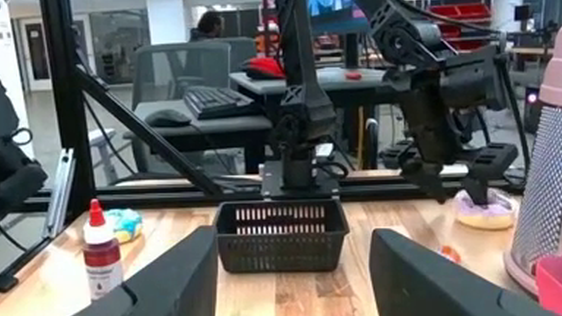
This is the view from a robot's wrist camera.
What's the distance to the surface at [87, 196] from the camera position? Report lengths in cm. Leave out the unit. 76.9
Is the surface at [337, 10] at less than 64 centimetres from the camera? no
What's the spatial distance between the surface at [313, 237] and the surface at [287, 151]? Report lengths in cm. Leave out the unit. 24.7
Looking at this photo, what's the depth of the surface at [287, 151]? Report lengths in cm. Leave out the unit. 75.2
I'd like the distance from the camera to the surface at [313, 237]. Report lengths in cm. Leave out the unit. 52.7
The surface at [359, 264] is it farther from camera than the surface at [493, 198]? no
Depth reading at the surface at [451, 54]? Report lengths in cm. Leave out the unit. 59.5
